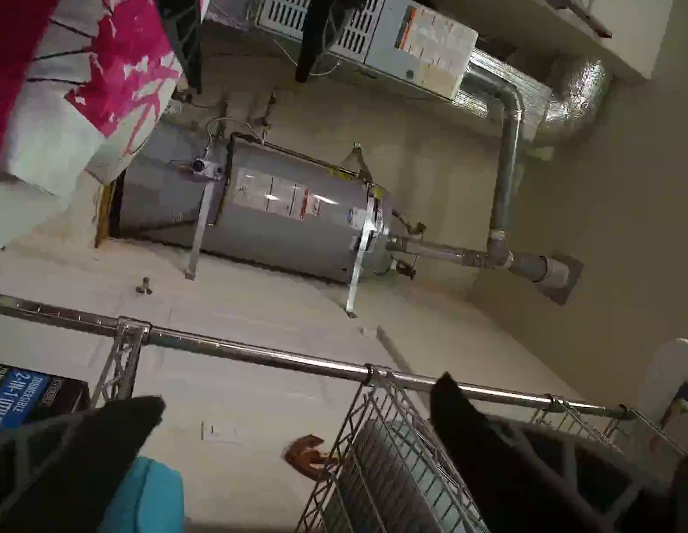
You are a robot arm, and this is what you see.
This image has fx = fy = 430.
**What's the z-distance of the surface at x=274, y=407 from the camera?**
130.0 centimetres.

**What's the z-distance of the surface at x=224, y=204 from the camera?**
205.3 centimetres.

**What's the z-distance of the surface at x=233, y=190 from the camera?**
205.5 centimetres.

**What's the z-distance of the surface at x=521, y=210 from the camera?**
305.6 centimetres.

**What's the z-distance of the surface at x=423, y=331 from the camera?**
236.2 centimetres.

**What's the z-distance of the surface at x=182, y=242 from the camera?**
216.0 centimetres.

